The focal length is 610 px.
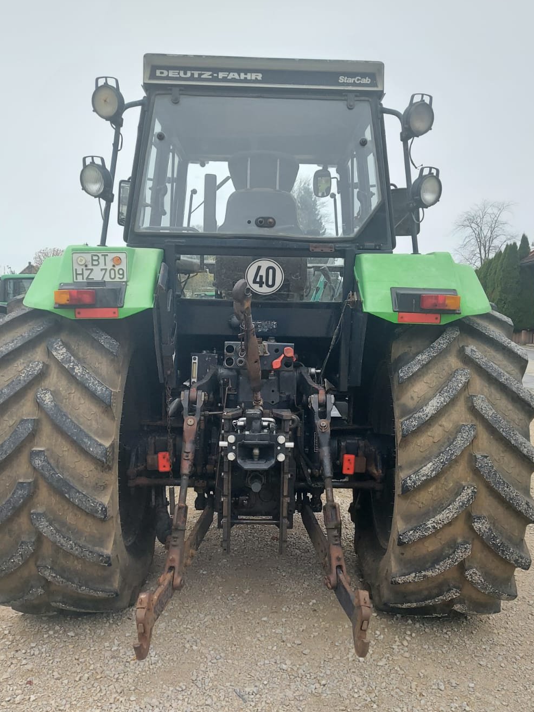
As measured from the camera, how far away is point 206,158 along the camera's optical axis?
11.9ft

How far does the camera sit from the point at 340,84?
3.48 metres

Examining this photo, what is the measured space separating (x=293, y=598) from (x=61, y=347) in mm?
1763

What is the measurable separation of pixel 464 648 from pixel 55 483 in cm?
196

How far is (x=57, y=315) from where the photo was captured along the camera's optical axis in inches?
110

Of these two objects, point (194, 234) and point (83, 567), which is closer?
point (83, 567)

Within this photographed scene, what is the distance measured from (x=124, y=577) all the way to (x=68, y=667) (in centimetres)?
45

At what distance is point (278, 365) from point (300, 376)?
31 cm

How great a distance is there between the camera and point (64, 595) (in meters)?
2.62

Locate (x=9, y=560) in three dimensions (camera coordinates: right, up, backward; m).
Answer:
(-1.07, -0.85, -2.51)

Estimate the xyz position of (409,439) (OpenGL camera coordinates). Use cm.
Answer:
(61, -36, -261)

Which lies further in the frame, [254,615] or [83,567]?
[254,615]

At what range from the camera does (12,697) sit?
2.34 metres

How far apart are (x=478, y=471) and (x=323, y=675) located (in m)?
1.08

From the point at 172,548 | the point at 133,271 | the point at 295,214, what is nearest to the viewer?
the point at 172,548

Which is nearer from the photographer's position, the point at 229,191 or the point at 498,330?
the point at 498,330

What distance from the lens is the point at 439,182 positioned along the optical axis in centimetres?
355

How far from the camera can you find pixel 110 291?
2.70 metres

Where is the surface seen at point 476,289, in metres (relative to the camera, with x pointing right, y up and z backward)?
(0.99, 0.31, -2.90)

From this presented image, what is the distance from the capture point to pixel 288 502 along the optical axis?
2745mm

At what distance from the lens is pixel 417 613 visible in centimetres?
282

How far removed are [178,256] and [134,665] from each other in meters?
1.93

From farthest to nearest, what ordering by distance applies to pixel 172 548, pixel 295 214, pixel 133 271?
pixel 295 214
pixel 133 271
pixel 172 548
